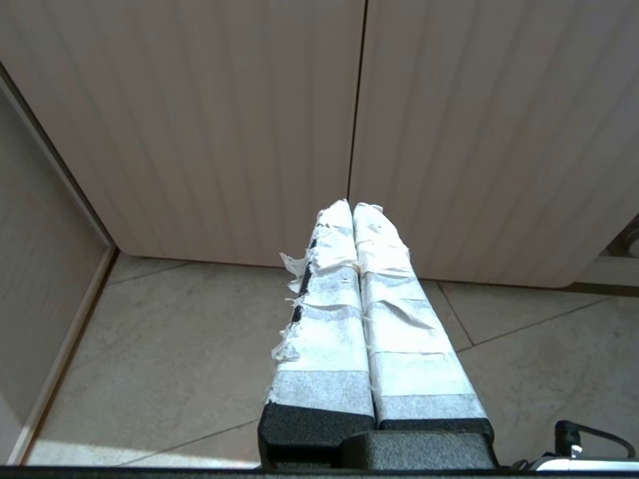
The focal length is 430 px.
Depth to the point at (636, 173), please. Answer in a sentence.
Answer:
Seen from the camera, the point at (636, 173) lies at a depth of 57.1cm.
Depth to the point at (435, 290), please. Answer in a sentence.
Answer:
Seen from the camera, the point at (435, 290) lies at a depth of 87.1cm.
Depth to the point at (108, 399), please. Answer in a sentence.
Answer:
Seen from the camera, the point at (108, 399) lies at a depth of 72.9cm.
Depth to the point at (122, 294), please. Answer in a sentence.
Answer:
Seen from the camera, the point at (122, 294) lies at a depth of 85.9cm.
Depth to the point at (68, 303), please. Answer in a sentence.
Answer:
Seen from the camera, the point at (68, 303) lies at a depth of 75.7cm.
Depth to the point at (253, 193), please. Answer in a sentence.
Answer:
Seen from the camera, the point at (253, 193) lies at a depth of 67.2cm.
